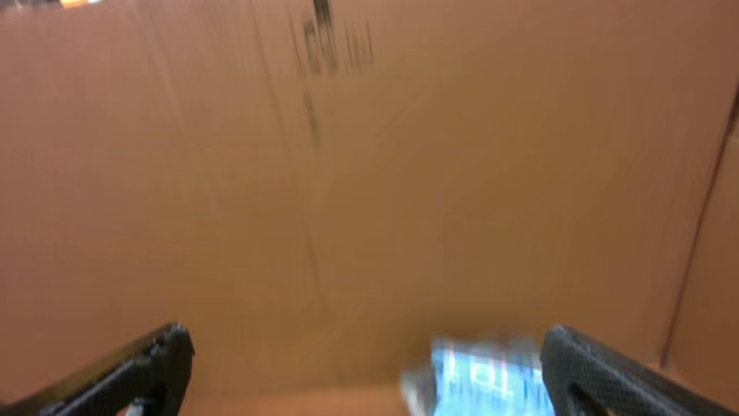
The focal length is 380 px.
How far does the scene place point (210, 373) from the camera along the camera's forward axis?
31.45 inches

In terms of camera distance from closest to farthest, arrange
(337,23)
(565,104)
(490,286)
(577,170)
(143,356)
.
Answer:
1. (143,356)
2. (337,23)
3. (565,104)
4. (577,170)
5. (490,286)

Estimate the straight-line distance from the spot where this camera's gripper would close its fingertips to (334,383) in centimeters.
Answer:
79.9

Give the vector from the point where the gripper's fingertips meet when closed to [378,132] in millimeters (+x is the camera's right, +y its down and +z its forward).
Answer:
(18, -147, 473)

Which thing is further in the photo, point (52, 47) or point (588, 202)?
point (588, 202)

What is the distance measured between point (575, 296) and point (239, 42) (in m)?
0.718

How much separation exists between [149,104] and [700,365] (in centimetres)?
104.4

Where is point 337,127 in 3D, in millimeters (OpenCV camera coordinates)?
(-43, -119, 564)

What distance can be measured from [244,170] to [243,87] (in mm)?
128

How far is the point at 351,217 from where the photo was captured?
0.631 m

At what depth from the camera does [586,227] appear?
2.100 feet

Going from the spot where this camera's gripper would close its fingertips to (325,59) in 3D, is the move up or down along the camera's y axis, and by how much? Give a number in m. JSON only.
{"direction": "up", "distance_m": 0.240}

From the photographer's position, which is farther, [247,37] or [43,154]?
[43,154]

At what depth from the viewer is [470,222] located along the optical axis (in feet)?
2.085

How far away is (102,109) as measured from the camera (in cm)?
54.9

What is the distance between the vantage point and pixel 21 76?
0.529m

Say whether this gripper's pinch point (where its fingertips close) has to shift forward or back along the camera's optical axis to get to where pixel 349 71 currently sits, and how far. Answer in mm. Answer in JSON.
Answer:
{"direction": "forward", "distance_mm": 435}

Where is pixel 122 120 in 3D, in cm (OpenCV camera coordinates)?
(-36.4, -12.9, 55.7)

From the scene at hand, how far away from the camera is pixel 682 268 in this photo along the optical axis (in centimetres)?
67.5

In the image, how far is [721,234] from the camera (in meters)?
0.608

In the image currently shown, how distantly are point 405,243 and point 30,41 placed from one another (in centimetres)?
62.0

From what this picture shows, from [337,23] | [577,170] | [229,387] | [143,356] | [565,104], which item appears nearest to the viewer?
[143,356]

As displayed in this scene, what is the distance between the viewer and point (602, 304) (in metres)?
0.710

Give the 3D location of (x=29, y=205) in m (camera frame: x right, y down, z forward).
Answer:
(-0.561, -0.002, 0.618)

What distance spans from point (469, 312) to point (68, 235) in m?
0.736

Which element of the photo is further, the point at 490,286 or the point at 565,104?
the point at 490,286

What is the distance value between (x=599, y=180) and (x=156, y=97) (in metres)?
0.698
